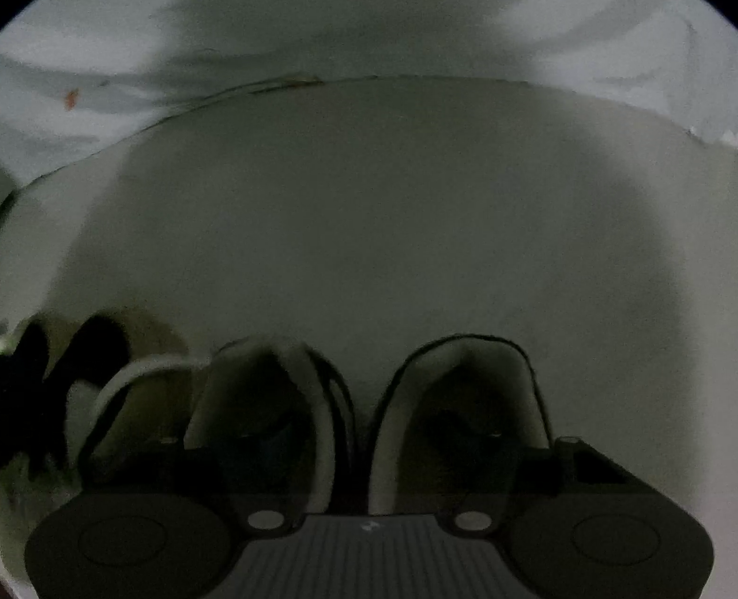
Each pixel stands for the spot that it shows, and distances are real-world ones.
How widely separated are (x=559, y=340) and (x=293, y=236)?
19.3 cm

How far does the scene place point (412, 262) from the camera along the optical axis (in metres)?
0.22

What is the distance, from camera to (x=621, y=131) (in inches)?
11.33

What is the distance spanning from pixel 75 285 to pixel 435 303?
359 mm

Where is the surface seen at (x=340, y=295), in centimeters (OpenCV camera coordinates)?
(-1.8, -0.2, 21.8)

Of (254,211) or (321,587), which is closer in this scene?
(321,587)

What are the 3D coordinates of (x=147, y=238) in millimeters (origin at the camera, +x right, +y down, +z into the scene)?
(-211, -63, 284)

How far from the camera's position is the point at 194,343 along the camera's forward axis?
0.708 ft

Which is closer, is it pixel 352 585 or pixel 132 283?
pixel 352 585

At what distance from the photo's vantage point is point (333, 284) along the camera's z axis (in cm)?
22.3

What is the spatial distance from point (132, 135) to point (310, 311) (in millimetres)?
520

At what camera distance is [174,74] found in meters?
0.39

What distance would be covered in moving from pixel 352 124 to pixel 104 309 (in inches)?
11.51

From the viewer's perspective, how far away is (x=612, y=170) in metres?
0.25

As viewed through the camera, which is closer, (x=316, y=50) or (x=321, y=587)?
(x=321, y=587)

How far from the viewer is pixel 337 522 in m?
0.05

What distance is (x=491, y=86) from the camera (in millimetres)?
343
